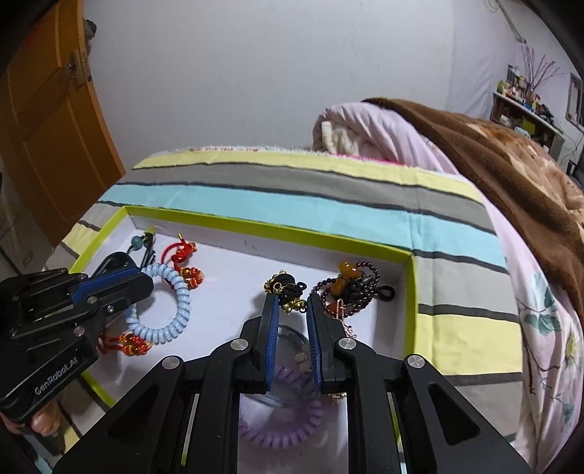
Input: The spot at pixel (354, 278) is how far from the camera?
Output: 13.4 centimeters
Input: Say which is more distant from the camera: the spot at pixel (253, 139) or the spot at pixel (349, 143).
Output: The spot at pixel (253, 139)
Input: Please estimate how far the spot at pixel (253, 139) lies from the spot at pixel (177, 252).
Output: 114.7 centimeters
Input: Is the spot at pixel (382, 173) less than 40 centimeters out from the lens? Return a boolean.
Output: True
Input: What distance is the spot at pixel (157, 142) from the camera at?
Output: 100.3 centimeters
